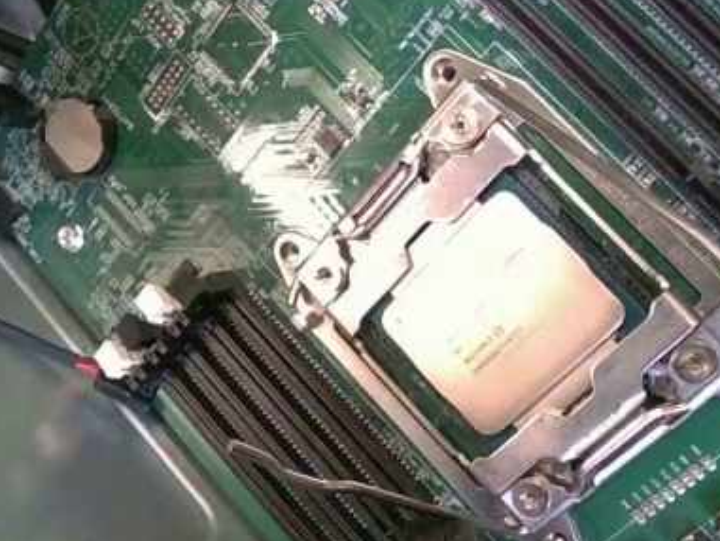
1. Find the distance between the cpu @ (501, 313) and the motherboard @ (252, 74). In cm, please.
8.5 cm
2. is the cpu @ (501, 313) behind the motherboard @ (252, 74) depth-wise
No
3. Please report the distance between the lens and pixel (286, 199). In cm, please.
18.7 cm
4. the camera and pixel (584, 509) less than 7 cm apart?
No
